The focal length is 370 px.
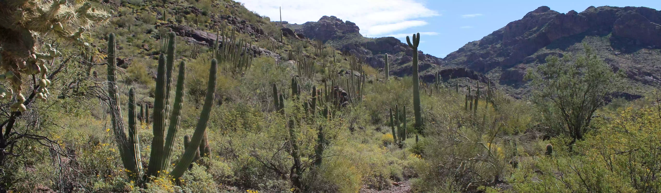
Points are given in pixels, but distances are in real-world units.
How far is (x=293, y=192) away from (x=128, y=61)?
1732 centimetres

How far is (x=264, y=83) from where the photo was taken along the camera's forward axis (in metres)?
21.0

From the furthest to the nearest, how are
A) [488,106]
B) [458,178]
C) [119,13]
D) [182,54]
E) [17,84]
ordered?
1. [119,13]
2. [182,54]
3. [488,106]
4. [458,178]
5. [17,84]

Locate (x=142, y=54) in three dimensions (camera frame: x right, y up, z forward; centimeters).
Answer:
(-1232, 273, 2458)

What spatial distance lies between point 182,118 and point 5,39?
1447cm

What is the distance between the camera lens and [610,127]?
6.83 metres

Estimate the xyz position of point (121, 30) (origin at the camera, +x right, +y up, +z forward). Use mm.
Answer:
(-15291, 4819, 27422)

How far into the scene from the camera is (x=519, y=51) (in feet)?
244

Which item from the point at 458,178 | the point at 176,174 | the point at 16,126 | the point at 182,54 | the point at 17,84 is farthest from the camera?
the point at 182,54

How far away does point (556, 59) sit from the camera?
16125 millimetres

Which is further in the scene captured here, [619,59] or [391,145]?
[619,59]

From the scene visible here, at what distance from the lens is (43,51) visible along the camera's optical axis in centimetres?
319

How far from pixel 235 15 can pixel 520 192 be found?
41.6 meters

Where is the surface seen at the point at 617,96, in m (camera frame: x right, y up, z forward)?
(17.02, 0.00, 22.19)

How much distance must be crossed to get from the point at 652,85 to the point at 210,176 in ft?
163

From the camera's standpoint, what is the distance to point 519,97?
51.0m

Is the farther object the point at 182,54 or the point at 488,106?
the point at 182,54

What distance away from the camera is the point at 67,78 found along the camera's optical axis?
15.7 ft

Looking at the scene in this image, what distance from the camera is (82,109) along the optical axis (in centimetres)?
511

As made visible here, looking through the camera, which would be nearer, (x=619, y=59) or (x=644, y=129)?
(x=644, y=129)

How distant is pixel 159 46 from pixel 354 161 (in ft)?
71.1

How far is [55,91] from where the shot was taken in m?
4.87

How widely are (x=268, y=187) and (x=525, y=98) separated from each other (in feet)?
69.7
